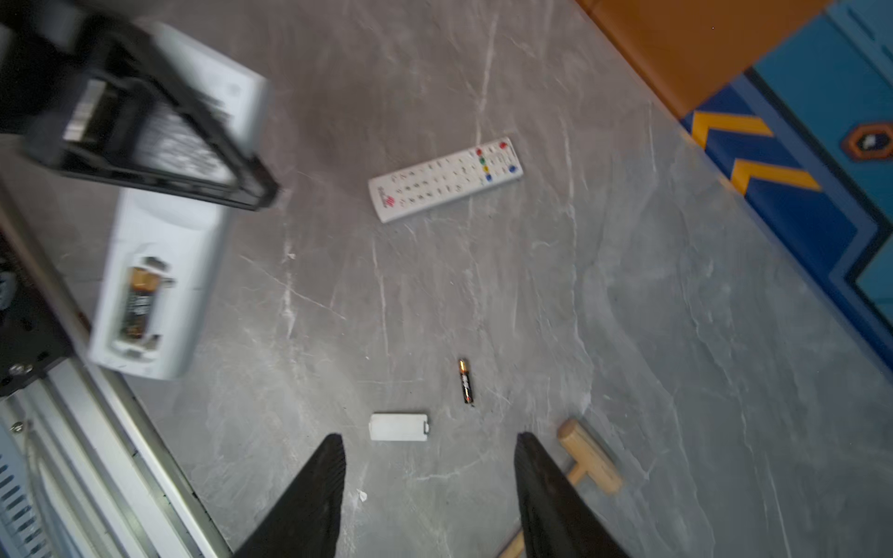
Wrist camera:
**Question:** If the battery seen at (144, 280) drifted to the right in the image and the white remote control seen at (410, 190) didn't move, would the two get closer horizontally?
**Answer:** Yes

**Question:** If a tool sits on the left side of the battery seen at (144, 280) in the camera's view and pushes it sideways, will the battery seen at (144, 280) move away from the gripper?
**Answer:** No

**Question:** If you swept your eyes down from the top edge of the picture, which of the white remote control seen at (410, 190) or the battery seen at (144, 280) would you come to first?
**Answer:** The white remote control

**Question:** Which has less clearance from the photo's bottom edge, the white remote control seen at (410, 190) or the battery seen at (144, 280)?
**Answer:** The battery

**Question:** If the lens is focused on the white remote control seen at (410, 190), should I tell the photographer to turn the focus farther or nearer to sharpen the battery seen at (144, 280)?
**Answer:** Nearer

